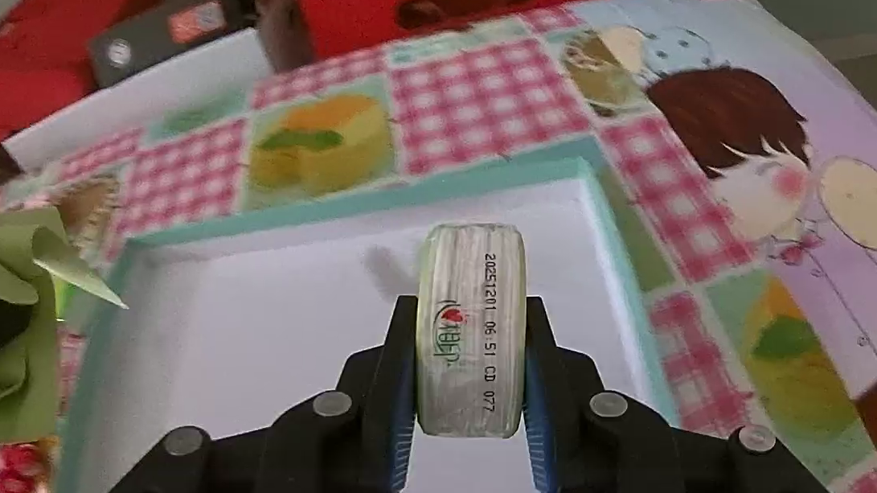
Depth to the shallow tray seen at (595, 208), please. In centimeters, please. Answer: Around 24.3 cm.
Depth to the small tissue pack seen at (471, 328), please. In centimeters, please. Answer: Around 10.0 cm.
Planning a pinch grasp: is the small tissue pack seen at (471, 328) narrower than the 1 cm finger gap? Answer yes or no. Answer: No.
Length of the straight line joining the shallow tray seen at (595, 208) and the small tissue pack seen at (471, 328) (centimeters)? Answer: Around 15.8 cm.
